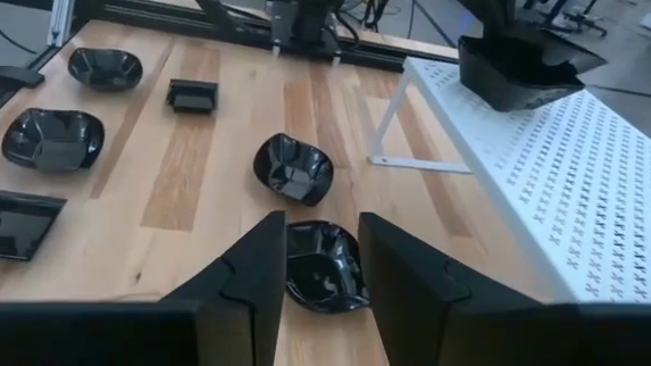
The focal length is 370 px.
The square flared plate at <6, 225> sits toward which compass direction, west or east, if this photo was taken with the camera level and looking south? east
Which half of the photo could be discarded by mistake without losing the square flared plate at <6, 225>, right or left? right
